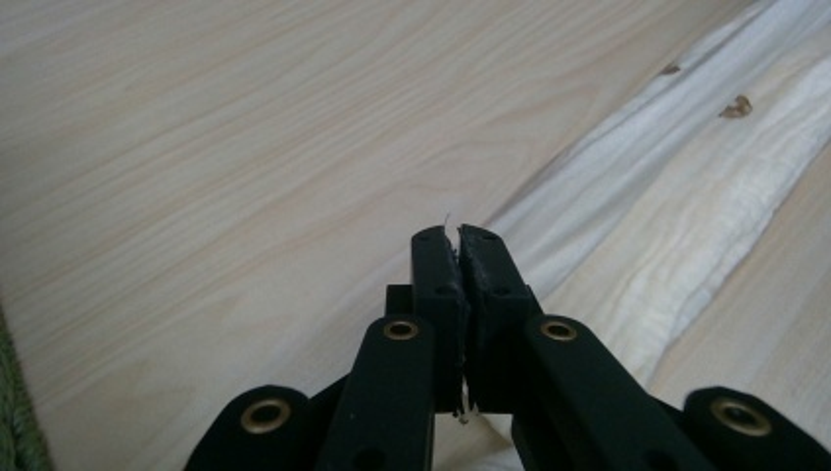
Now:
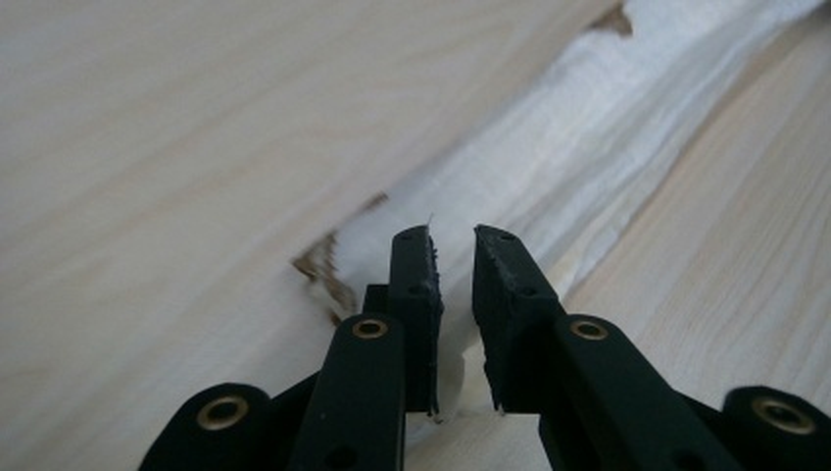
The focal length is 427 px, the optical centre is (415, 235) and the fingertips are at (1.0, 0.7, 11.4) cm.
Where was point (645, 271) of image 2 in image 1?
[743, 333]
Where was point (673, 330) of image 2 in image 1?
[776, 396]
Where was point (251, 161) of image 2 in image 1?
[360, 210]
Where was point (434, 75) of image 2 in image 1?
[524, 134]
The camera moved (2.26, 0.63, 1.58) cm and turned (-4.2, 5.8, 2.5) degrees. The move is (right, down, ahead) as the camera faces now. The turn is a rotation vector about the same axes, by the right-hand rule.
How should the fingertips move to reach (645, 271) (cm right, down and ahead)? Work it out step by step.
In image 1: (743, 333)
Lens distortion: small
Corrected for the turn = (743, 333) rotated by (4.2, -5.8, -2.5) degrees = (679, 283)
Shift in x = 679 - 645 = 34 px
Pixels from centre = 679 - 415 = 264 px
Depth = (focal length × move right - pixels from centre × move ahead) / shift = (427 × 2.26 - 264 × 1.58) / 34 = (965.02 - 417.12) / 34 = 547.9 / 34 = 16.1 cm
Right of the camera = (x - centre x) × depth / focal length = (645 - 415) × 16.1 / 427 = 8.7 cm
Down from the camera = (y - centre y) × depth / focal length = (271 - 235) × 16.1 / 427 = 1.4 cm
From the fingertips = (right, down, depth) - fingertips = (8.7, 1.4, 16.1) - (1.0, 0.7, 11.4) = (7.7, 0.7, 4.7) cm
Between the fingers? no
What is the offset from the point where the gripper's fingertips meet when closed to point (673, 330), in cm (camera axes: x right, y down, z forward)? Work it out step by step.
In image 1: (776, 396)
Lens distortion: small
Corrected for the turn = (776, 396) rotated by (4.2, -5.8, -2.5) degrees = (706, 337)
Shift in x = 706 - 673 = 33 px
Pixels from centre = 706 - 415 = 291 px
Depth = (focal length × move right - pixels from centre × move ahead) / shift = (427 × 2.26 - 291 × 1.58) / 33 = (965.02 - 459.78) / 33 = 505.24 / 33 = 15.3 cm
Right of the camera = (x - centre x) × depth / focal length = (673 - 415) × 15.3 / 427 = 9.2 cm
Down from the camera = (y - centre y) × depth / focal length = (330 - 235) × 15.3 / 427 = 3.4 cm
From the fingertips = (right, down, depth) - fingertips = (9.2, 3.4, 15.3) - (1.0, 0.7, 11.4) = (8.2, 2.7, 3.9) cm
Between the fingers? no
